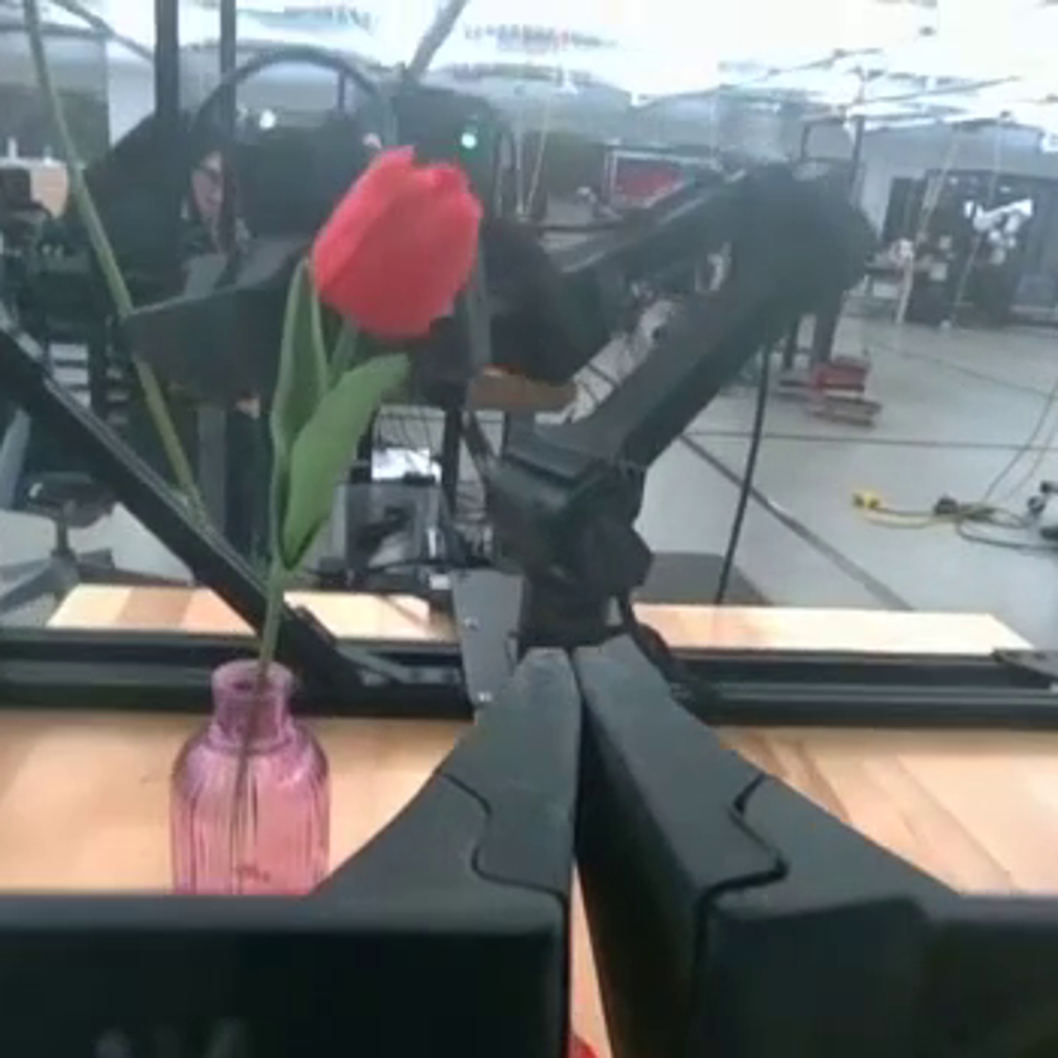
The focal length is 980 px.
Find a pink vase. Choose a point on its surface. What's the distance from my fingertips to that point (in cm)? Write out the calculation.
Where the fingertips would meet: at (568, 702), depth ~ 10.9 cm
Pink vase: at (246, 811), depth ~ 36.2 cm
Ahead = object depth - fingertip depth = 36.2 - 10.9 = 25.3 cm
Right of the fingertips ~ -9.4 cm
Down from the fingertips ~ 8.4 cm
Total distance = sqrt(ahead**2 + right**2 + down**2) = sqrt(25.3**2 + (-9.4)**2 + 8.4**2) = 28.3 cm
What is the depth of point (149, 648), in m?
0.604
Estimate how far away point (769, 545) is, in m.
3.375
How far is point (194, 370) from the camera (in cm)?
36.4
